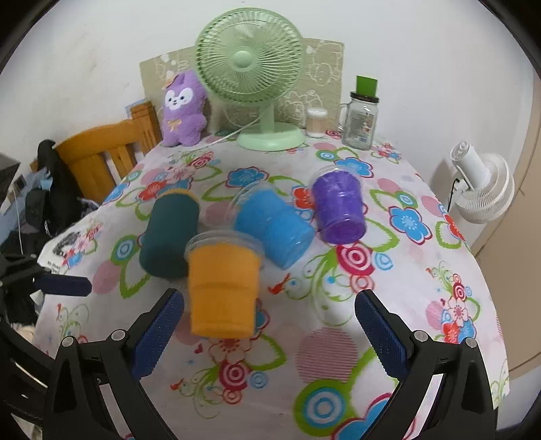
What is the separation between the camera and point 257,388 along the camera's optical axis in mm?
144

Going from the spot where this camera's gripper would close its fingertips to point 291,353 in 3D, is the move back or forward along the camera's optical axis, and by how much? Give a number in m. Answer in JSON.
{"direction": "forward", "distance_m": 0.037}

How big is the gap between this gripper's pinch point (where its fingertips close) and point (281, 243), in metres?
0.077

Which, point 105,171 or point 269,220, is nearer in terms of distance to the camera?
point 269,220

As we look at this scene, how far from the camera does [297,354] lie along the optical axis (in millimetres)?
166

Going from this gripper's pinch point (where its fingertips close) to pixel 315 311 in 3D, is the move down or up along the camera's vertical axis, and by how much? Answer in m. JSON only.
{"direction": "down", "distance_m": 0.044}

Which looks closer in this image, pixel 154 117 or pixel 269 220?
pixel 269 220

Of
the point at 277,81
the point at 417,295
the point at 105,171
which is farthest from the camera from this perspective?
the point at 105,171

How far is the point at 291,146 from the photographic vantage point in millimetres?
458

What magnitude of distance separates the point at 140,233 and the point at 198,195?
0.118 m

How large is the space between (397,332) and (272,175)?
34.2cm

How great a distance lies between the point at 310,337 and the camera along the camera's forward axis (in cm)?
17.7

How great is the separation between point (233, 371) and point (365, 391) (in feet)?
0.404

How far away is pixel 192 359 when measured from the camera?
0.529 feet

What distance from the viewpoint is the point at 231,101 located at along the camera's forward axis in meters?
0.371

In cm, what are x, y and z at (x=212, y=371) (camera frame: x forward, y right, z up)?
(15.4, -5.1, -12.8)

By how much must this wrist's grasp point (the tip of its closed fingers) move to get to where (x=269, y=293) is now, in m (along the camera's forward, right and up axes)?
(0.083, -0.001, -0.029)

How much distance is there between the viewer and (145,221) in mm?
299

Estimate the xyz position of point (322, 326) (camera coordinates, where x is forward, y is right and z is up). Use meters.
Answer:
(0.183, 0.052, -0.093)

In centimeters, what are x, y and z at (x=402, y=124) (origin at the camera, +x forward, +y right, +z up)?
(51.7, 44.0, 35.2)

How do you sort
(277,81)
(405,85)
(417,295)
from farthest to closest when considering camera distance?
(405,85) > (277,81) > (417,295)

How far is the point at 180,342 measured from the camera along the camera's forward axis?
173mm

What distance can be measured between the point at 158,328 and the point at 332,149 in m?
0.494

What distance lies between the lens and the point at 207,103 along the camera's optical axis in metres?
0.516

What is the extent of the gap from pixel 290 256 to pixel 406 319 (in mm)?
150

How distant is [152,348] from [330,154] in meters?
0.473

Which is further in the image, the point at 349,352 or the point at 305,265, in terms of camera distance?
the point at 305,265
